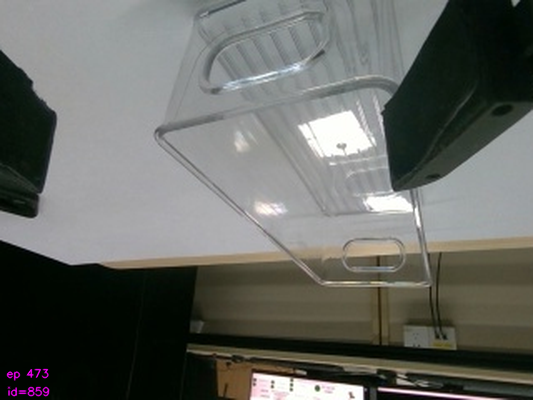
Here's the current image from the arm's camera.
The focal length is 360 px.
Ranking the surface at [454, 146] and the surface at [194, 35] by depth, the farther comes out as the surface at [194, 35].
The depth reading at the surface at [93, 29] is 19.9 cm.
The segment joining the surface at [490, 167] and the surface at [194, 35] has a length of 24.2 cm.
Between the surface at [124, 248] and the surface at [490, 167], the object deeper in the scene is the surface at [124, 248].
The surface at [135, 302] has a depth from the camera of 155.2 cm.
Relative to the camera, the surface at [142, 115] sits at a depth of 26.4 cm.
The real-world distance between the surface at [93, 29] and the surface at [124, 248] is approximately 42.8 cm.
